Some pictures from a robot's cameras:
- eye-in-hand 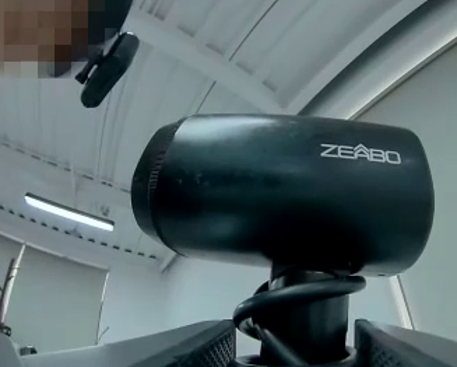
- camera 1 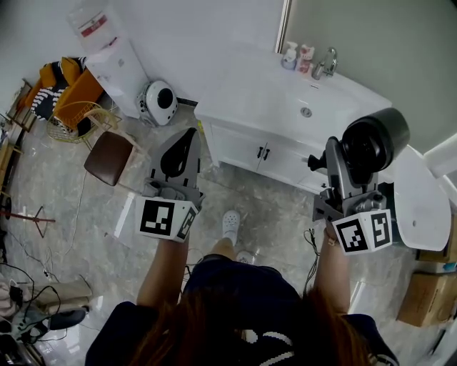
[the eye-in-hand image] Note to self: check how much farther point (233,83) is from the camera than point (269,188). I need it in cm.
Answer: roughly 154 centimeters
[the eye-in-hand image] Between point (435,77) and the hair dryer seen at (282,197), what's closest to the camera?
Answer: the hair dryer seen at (282,197)
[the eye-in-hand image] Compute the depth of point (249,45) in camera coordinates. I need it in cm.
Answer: roughly 165 centimeters
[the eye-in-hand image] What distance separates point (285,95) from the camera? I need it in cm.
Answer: roughly 185 centimeters
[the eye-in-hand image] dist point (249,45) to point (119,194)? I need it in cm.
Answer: roughly 245 centimeters
